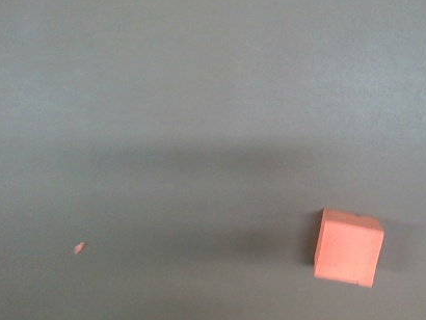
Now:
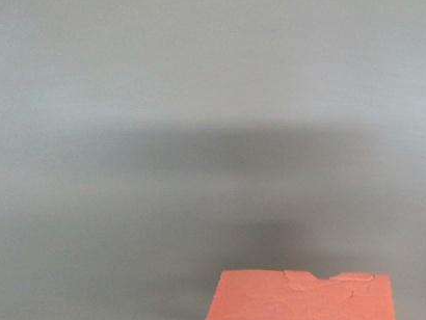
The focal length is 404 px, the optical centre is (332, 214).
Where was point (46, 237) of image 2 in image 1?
[52, 153]
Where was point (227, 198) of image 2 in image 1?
[180, 123]
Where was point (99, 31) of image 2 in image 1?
[88, 6]
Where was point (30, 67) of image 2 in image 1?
[40, 30]
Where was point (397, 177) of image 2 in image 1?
[294, 106]
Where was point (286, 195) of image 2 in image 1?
[221, 120]
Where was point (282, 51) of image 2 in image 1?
[214, 21]
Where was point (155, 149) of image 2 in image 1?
[130, 88]
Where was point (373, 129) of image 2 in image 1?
[277, 74]
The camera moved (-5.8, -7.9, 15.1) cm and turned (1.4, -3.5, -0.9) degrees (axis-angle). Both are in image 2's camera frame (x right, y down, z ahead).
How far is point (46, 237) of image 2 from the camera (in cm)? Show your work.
Same point in image 1: (52, 153)
Lens distortion: small
With the camera's turn undone = (52, 153) rotated by (-1.4, 3.5, 0.9) degrees = (89, 161)
Shift in y = 161 − 237 = -76 px
Pixels from centre = 161 − 214 = -53 px
Depth = (focal length × move down − pixels from centre × move ahead) ÷ shift = (404 × (-7.9) − (-53) × 15.1) ÷ (-76) = (-3191.6 − (-800.3)) ÷ (-76) = -2391.3 ÷ (-76) = 31.5 cm
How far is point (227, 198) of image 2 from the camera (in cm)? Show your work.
Same point in image 1: (180, 123)
Lens distortion: small
With the camera's turn undone = (180, 123) rotated by (-1.4, 3.5, 0.9) degrees = (210, 133)
Shift in y = 133 − 198 = -65 px
Pixels from centre = 133 − 214 = -81 px
Depth = (focal length × move down − pixels from centre × move ahead) ÷ shift = (404 × (-7.9) − (-81) × 15.1) ÷ (-65) = (-3191.6 − (-1223.1)) ÷ (-65) = -1968.5 ÷ (-65) = 30.3 cm
